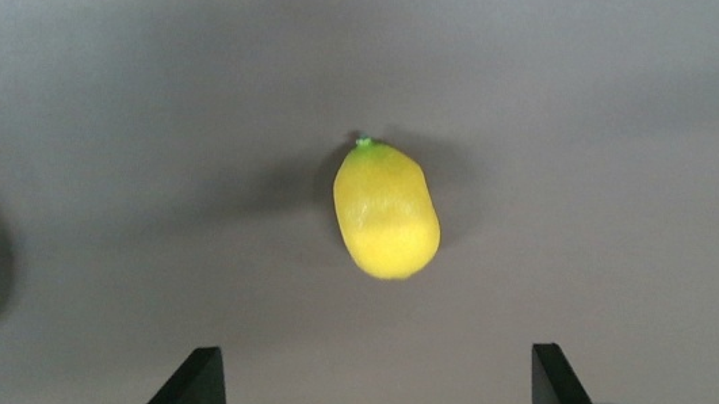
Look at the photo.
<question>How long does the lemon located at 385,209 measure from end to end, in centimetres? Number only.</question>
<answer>9.1</answer>
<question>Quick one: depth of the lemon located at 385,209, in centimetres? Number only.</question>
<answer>30.2</answer>
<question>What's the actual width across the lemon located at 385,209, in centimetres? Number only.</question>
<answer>5.7</answer>
